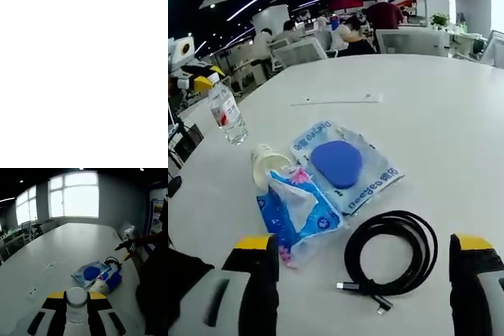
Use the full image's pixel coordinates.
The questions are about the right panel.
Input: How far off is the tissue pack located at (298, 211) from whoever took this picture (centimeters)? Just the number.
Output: 19.7
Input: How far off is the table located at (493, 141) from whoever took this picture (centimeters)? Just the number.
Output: 26.1
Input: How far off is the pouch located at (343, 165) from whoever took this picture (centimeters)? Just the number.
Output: 29.0
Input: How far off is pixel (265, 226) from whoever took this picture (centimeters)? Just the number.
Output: 27.4
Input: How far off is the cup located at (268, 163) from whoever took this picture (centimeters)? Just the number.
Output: 27.8
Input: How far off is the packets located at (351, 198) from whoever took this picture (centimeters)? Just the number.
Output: 24.8
